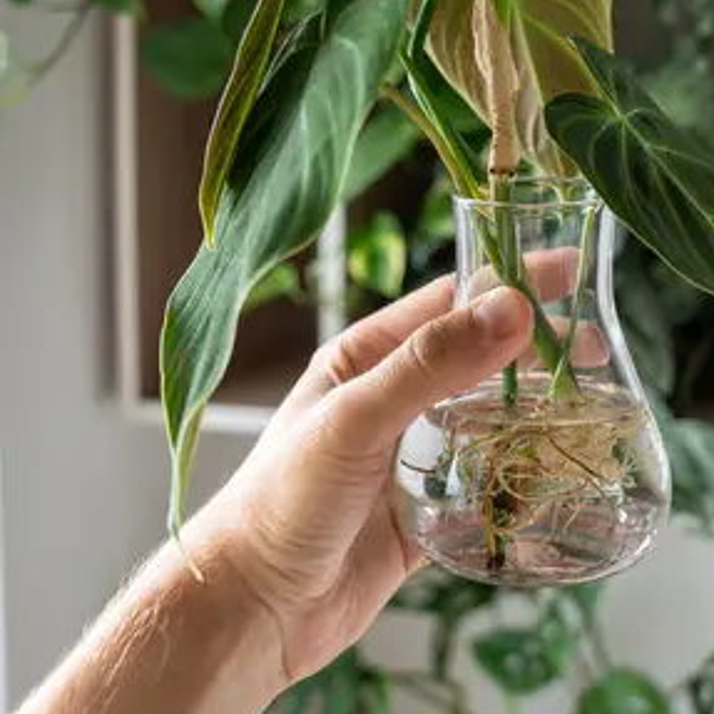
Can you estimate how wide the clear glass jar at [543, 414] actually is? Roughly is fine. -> around 79 millimeters
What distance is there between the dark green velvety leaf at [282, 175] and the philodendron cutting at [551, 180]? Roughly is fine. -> around 139 millimeters
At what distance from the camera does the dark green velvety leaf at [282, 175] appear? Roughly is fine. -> around 612 millimeters
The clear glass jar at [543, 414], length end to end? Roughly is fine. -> around 143 millimeters
